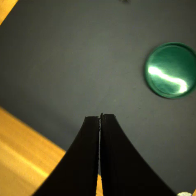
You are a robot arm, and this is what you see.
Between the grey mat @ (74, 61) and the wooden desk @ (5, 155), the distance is 155 millimetres.
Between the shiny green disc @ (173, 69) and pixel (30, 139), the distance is 212 millimetres.
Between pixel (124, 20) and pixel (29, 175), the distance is 243 millimetres.
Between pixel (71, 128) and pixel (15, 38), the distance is 143 millimetres.
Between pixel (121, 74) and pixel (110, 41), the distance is 48 millimetres.
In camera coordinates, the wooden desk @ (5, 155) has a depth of 330 millimetres.
